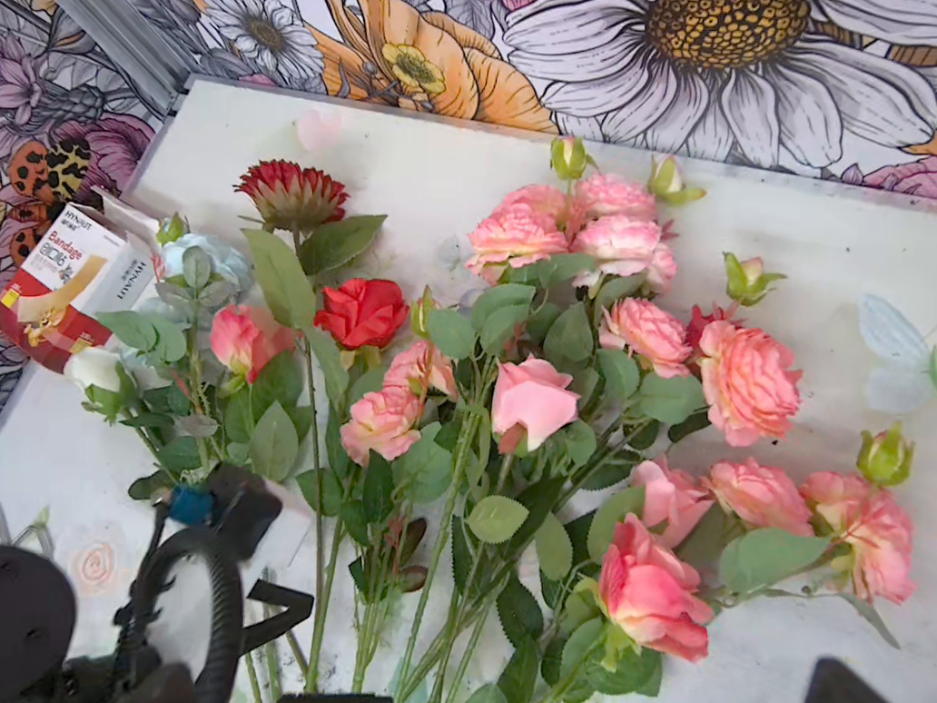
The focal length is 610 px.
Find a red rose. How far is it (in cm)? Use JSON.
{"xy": [365, 311], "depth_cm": 49.2}
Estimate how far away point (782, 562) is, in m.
0.341
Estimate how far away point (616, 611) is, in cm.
35.0
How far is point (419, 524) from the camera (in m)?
0.466
